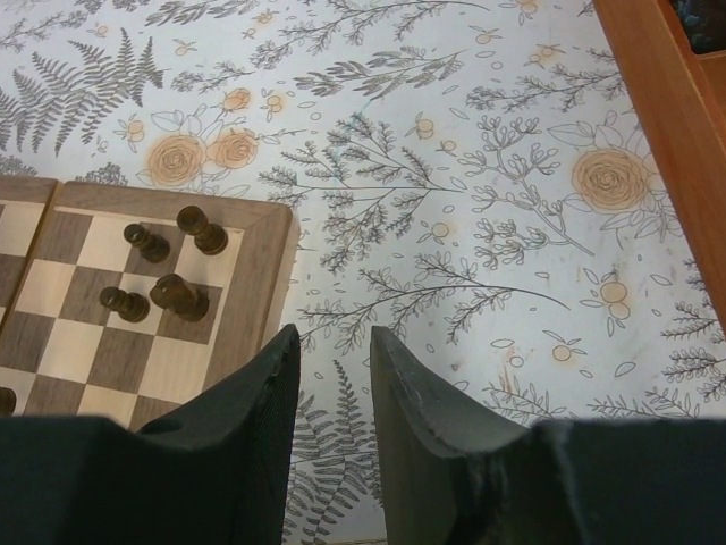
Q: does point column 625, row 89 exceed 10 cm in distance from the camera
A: Yep.
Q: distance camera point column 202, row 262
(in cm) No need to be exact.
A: That's 26 cm.
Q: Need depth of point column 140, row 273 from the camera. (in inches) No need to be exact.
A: About 10 in.
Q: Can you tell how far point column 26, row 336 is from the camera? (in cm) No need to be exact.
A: Looks like 25 cm.
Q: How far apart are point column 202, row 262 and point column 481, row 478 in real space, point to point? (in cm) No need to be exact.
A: 24 cm
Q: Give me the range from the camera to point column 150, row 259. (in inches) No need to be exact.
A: Point column 150, row 259 sits about 10 in away.
